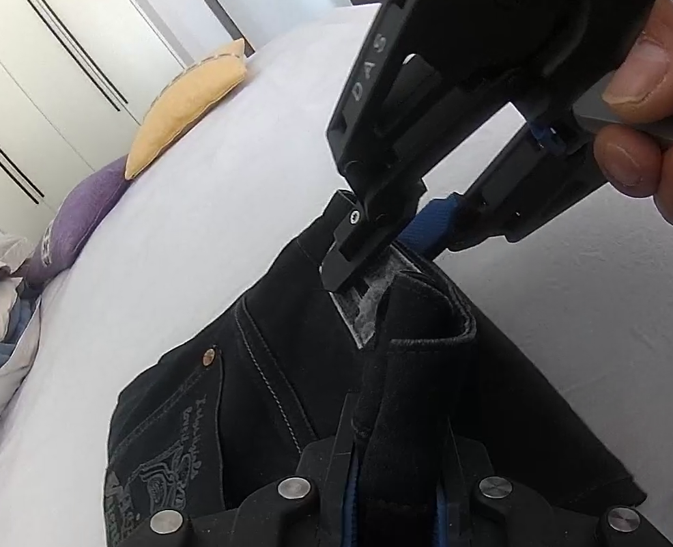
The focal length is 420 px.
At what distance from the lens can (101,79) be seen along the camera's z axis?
7.839 ft

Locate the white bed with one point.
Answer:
(242,179)

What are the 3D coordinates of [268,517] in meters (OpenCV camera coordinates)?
(-0.014, 0.045, 0.069)

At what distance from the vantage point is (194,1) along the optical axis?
2.740 meters

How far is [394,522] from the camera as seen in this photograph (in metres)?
0.078

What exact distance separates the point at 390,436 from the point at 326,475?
17mm

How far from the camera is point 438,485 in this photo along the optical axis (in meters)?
0.080

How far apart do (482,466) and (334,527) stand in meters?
0.037

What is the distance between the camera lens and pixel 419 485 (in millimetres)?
79

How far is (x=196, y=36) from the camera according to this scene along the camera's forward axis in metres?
2.878

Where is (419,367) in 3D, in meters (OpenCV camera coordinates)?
(0.016, 0.019, 0.081)

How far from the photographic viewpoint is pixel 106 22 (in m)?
2.164

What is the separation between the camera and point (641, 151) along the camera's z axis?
8.1 cm

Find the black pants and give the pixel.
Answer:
(242,405)
